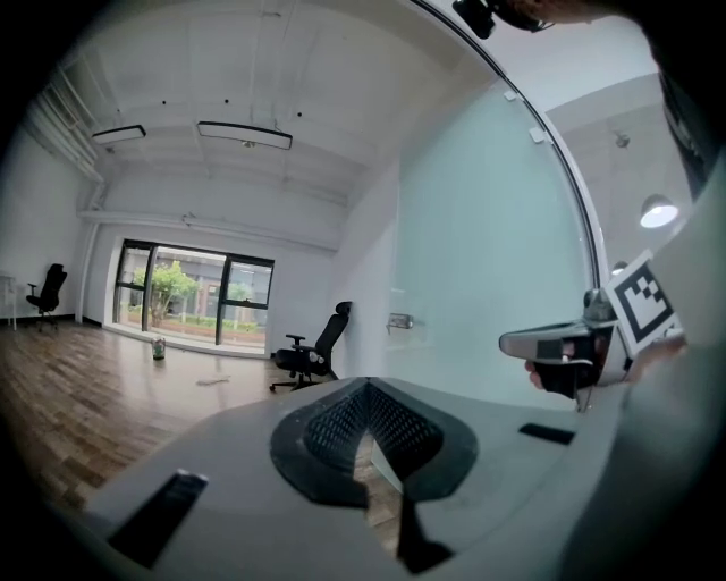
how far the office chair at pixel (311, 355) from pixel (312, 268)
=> 1.77 meters
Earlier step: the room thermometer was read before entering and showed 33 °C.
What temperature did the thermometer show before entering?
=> The thermometer showed 33 °C.
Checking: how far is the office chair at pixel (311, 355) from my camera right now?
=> 1.81 meters
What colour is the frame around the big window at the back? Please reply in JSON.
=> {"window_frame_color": "black"}
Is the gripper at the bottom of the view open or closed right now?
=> The gripper looks partly open, with a gap between its two dark textured fingers.
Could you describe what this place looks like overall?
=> It's a bright, mostly empty room with white walls, wood-look flooring and a large window looking out on greenery. A couple of chairs stand around the room, and a frosted glass door is on the right. A hand is holding a device with a black-and-white square marker close to the camera.
